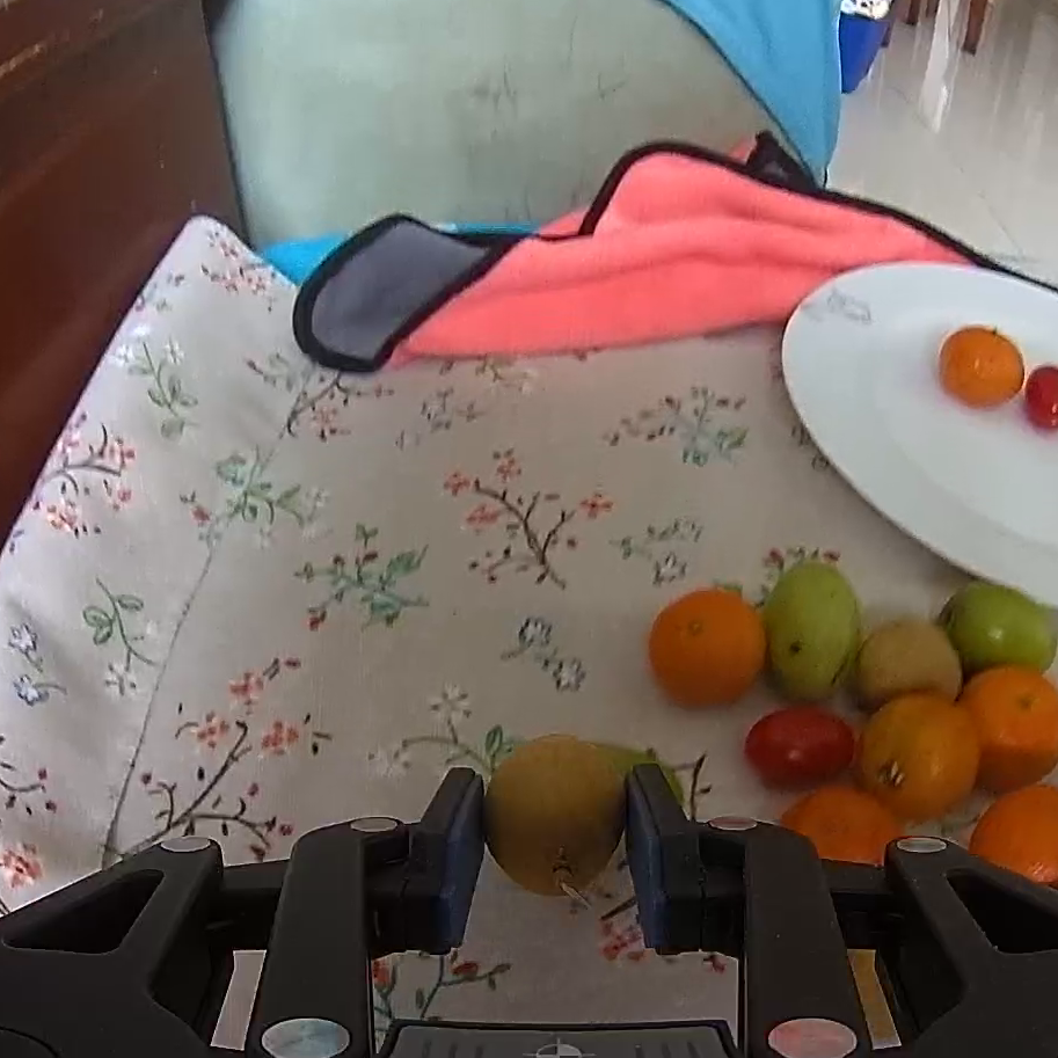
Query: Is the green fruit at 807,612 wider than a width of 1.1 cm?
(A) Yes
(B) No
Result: A
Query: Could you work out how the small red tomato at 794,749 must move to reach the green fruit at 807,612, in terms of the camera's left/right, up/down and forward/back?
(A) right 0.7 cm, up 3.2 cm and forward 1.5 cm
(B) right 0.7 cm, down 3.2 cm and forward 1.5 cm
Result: A
